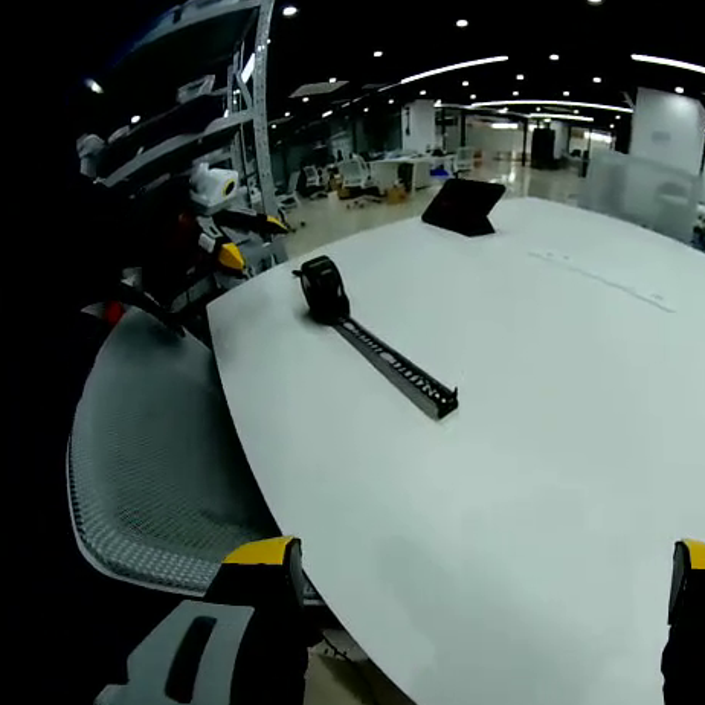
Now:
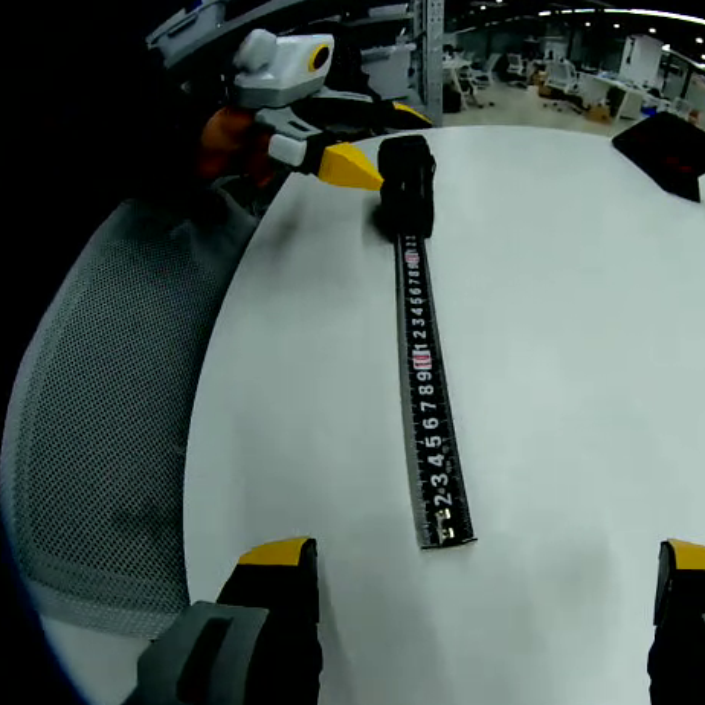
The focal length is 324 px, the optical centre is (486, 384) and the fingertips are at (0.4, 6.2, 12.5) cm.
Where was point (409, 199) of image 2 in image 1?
[330, 297]
